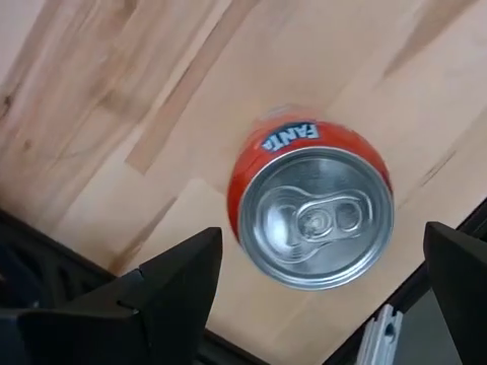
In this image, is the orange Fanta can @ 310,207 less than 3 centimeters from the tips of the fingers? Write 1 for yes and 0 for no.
1
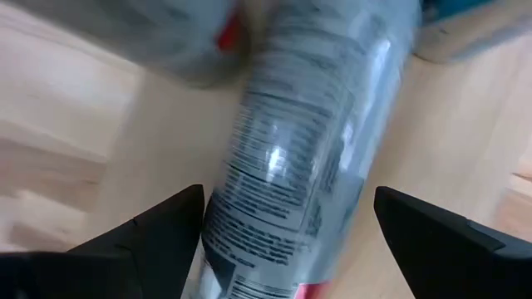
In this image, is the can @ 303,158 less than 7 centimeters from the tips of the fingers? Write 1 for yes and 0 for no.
1
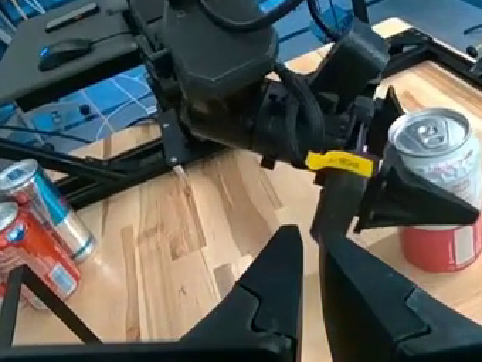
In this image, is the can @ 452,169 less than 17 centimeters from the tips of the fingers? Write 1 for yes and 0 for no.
0
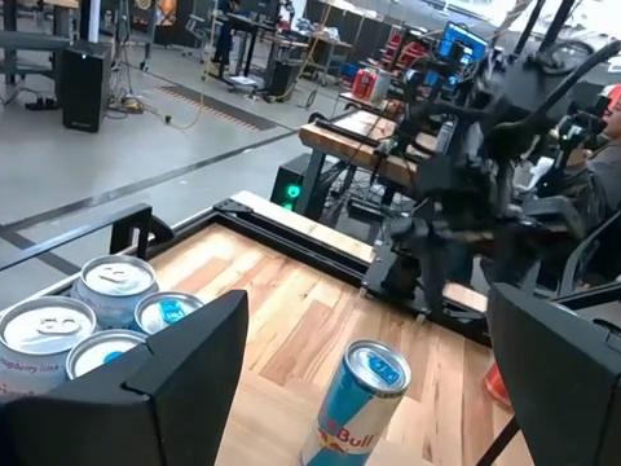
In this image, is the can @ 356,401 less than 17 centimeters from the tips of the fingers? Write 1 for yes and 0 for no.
0
